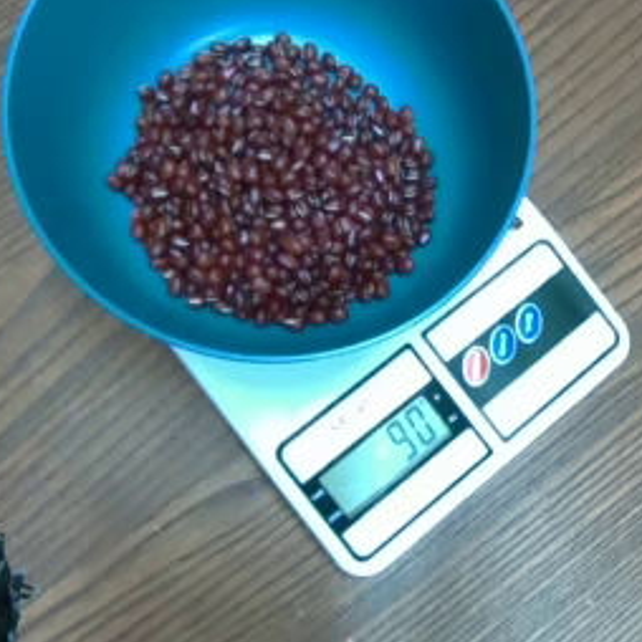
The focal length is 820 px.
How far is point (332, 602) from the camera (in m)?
0.32
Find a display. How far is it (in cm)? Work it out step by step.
Position in the image: (415, 430)
Endpoints: (335, 498), (438, 412)
Apparent size = √((438 - 335)² + (498 - 412)²) = 134 px
Physical size ≈ 5.2 cm
Distance from the camera = focal length × physical size / apparent size = 820 × 5.2 / 134 = 31.8 cm
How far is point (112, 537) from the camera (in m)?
0.32
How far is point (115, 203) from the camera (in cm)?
30.0
